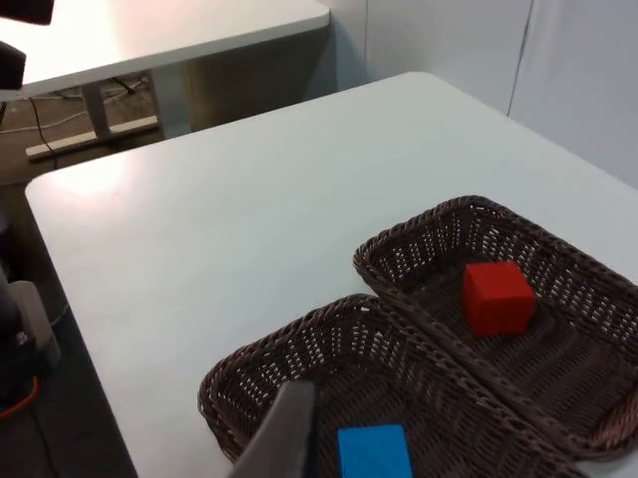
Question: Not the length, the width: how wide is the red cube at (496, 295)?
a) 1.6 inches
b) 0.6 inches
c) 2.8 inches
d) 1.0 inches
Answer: c) 2.8 inches

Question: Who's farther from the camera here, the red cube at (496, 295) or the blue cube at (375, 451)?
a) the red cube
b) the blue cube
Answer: a) the red cube

